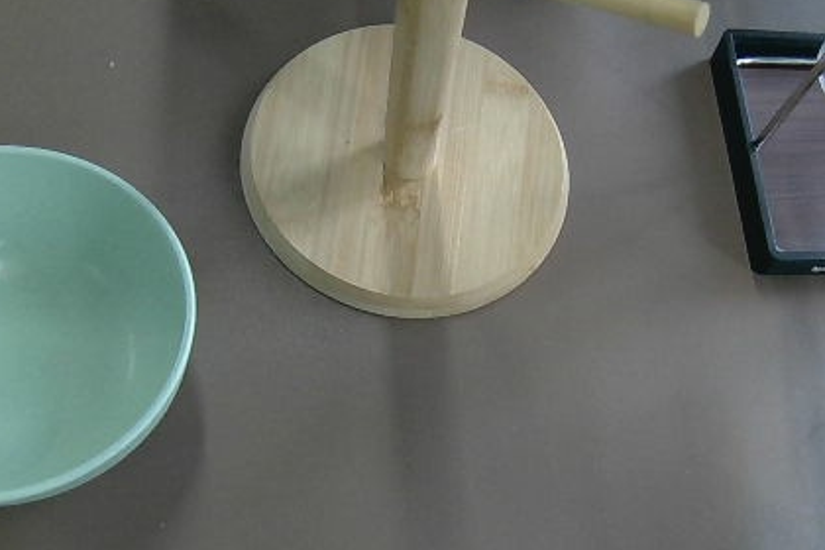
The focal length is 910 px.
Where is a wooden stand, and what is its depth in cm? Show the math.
Position in the image: (405, 167)
Edges: (346, 33), (566, 185)
Span in the image = √((566 − 346)² + (185 − 33)²) = 267 px
Actual span ≈ 12.6 cm
Distance from the camera = focal length × actual span ÷ span in the image = 910 × 12.6 ÷ 267 = 42.9 cm
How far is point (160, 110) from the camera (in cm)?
41.0
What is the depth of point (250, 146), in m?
0.400
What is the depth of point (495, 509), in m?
0.375
